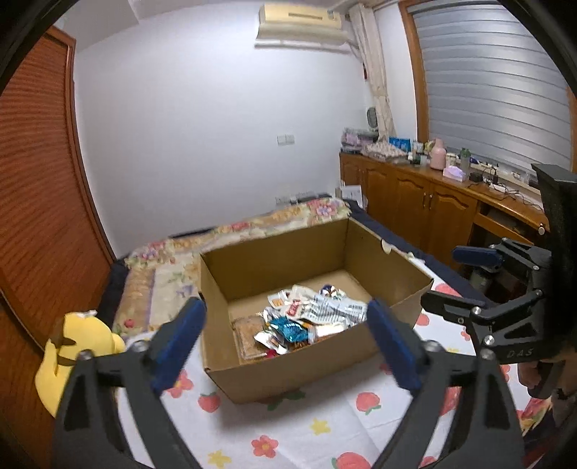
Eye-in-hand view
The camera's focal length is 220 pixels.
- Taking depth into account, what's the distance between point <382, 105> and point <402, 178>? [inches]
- 31.6 in
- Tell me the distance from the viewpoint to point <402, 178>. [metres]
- 1.460 m
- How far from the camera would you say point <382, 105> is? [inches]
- 64.5 in
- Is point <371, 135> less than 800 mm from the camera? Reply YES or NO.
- NO
